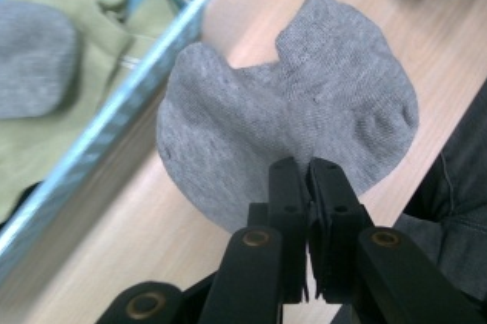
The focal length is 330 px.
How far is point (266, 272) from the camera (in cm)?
6.1
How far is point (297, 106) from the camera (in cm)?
13.0
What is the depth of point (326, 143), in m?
0.135
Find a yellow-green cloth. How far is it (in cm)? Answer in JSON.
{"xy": [2, 152], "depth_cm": 21.1}
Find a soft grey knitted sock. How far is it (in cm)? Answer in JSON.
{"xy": [11, 45], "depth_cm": 20.3}
